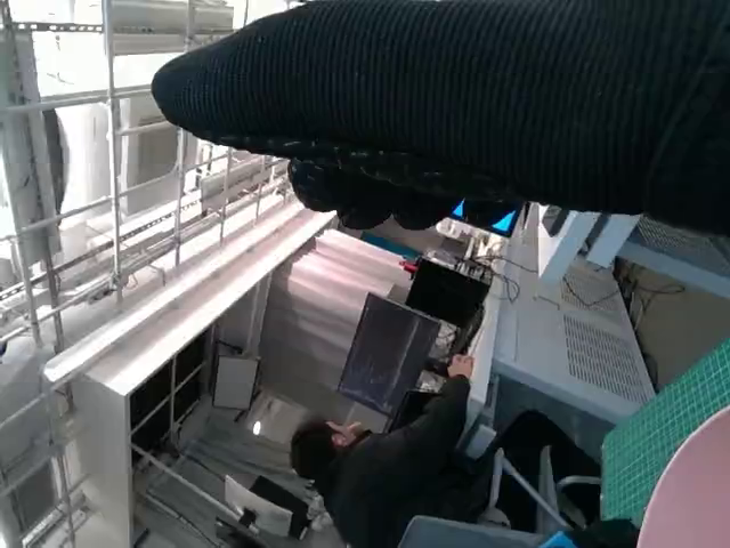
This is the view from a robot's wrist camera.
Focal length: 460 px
Query: Out of the person at (x=388, y=468) and the spot at (x=366, y=67), which one is the farther away?
Result: the person at (x=388, y=468)
Query: Quick one: depth of the spot at (x=696, y=508)? Roughly is fine.
Result: 28 centimeters
Query: How far apart, point to point, are the spot at (x=662, y=175) and the person at (x=388, y=468)? Roughly is fine.
Result: 121 centimeters
